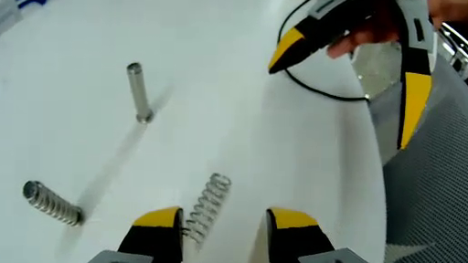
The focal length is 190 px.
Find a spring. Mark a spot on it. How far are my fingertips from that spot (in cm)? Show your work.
Where the fingertips would meet: pixel (227, 209), depth ≈ 11.6 cm
Spring: pixel (205, 214), depth ≈ 12.3 cm
Forward = object depth − fingertip depth = 12.3 − 11.6 = 0.7 cm
Right of the fingertips ≈ -1.5 cm
Down from the fingertips ≈ 0.8 cm
Straight-line distance = √(forward² + right² + down²) = √(0.7² + (-1.5)² + 0.8²) = 1.8 cm
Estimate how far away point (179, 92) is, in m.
0.197
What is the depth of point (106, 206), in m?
0.113
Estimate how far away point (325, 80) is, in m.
0.255
